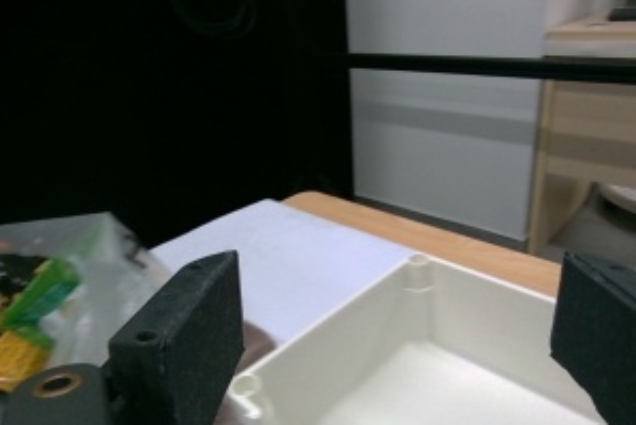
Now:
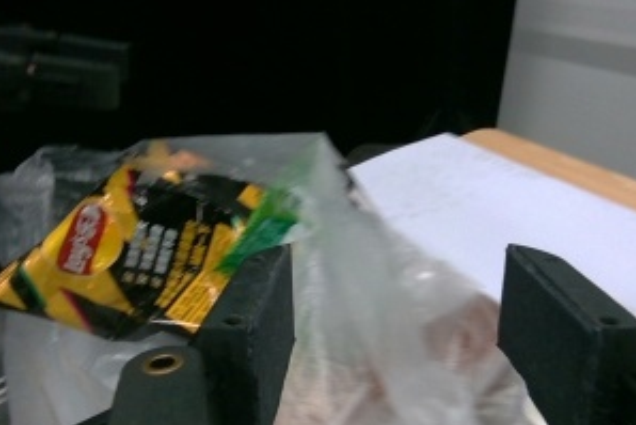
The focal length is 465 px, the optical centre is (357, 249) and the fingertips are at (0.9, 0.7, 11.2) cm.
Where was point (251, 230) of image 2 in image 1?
[39, 295]
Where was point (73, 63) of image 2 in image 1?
out of view
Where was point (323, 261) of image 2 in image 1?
[92, 313]
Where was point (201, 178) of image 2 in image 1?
[0, 258]
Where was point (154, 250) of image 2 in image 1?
out of view
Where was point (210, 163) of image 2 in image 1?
[6, 245]
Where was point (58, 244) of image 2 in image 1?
out of view
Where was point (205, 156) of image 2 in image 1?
[3, 240]
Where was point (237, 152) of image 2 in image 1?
[32, 234]
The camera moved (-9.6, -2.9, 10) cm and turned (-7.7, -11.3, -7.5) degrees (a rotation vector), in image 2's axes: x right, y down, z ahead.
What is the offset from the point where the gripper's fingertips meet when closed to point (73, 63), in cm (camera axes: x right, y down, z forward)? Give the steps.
Match in image 1: out of view, so can't triangulate
Estimated depth ≈ 24.8 cm
Right of the camera ≈ -15.3 cm
Down from the camera ≈ -10.0 cm
From the fingertips = (right, down, depth) − fingertips = (-15.3, -10.0, 24.8) − (0.9, 0.7, 11.2) = (-16.2, -10.7, 13.6) cm
Between the fingers? no
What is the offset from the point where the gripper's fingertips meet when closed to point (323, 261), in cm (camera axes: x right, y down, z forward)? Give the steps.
Match in image 1: (92, 313)
Lens distortion: small
With the camera's turn undone = (92, 313) rotated by (7.7, 11.3, 7.5) degrees = (202, 221)
Disparity in x = 202 − 323 = -121 px
Pixels from centre = 202 − 357 = -155 px
Depth = (focal length × move right − pixels from centre × move ahead) / disparity = (465 × (-9.6) − (-155) × 10) / (-121) = (-4464 − (-1550)) / (-121) = -2914 / (-121) = 24.1 cm
Right of the camera = (x − centre x) × depth / focal length = (323 − 357) × 24.1 / 465 = -1.8 cm
Down from the camera = (y − centre y) × depth / focal length = (261 − 249) × 24.1 / 465 = 0.6 cm
From the fingertips = (right, down, depth) − fingertips = (-1.8, 0.6, 24.1) − (0.9, 0.7, 11.2) = (-2.7, -0.1, 12.9) cm
Between the fingers? no
